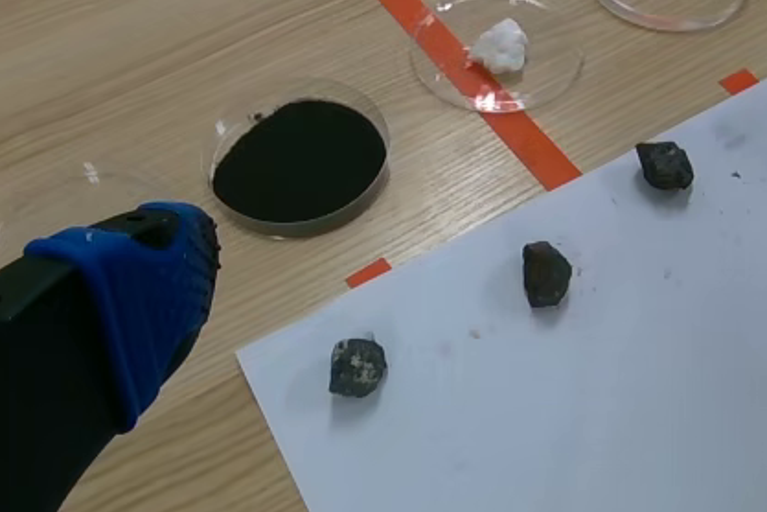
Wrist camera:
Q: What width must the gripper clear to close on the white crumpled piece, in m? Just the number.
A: 0.026
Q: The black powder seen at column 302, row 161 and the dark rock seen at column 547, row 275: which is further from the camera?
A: black powder
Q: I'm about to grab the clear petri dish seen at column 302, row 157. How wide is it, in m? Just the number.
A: 0.090
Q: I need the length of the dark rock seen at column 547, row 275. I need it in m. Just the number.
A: 0.027
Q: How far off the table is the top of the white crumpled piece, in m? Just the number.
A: 0.015
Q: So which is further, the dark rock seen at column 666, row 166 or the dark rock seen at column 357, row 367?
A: dark rock seen at column 666, row 166
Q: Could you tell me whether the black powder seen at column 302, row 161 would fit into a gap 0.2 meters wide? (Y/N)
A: Y
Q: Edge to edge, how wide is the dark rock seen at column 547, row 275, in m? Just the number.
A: 0.019
